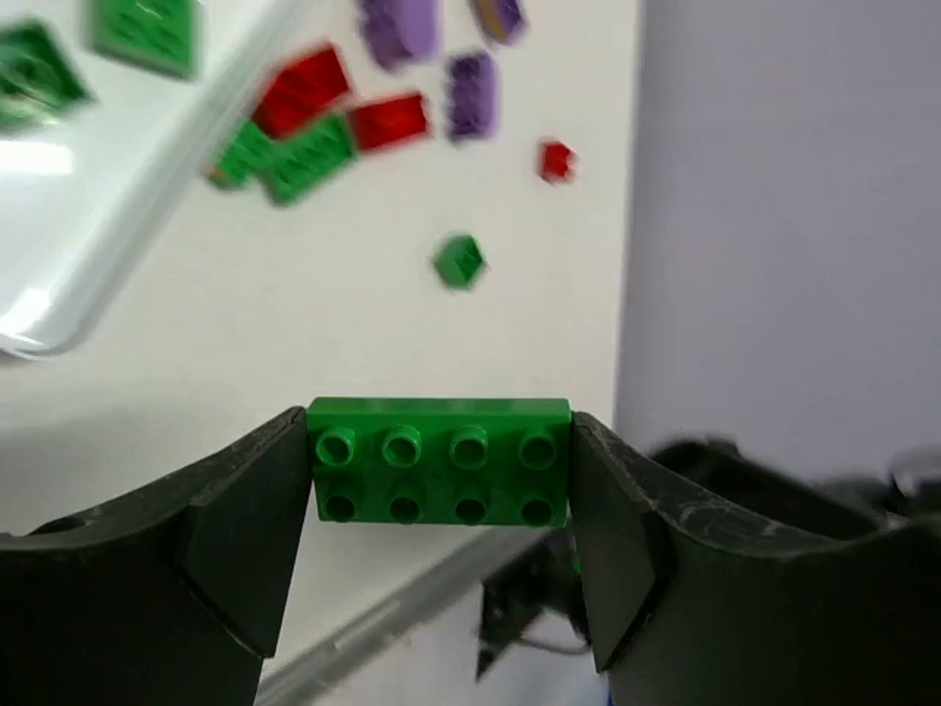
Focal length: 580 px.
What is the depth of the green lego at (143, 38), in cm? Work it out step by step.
True size ~ 4.2 cm
Edges: (93, 38), (194, 38)
Size in pixels = 194 - 93 = 101 px
Depth = focal length * true size / size in pixels = 580 * 4.2 / 101 = 24.1 cm
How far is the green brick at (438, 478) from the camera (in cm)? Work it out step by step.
True size ~ 3.1 cm
Edges: (438, 522), (439, 398)
Size in pixels = sqrt((439 - 438)**2 + (522 - 398)**2) = 124 px
Depth = focal length * true size / size in pixels = 580 * 3.1 / 124 = 14.5 cm
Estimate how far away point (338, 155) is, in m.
0.352
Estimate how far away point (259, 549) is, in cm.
10.8
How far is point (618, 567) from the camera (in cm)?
9.6
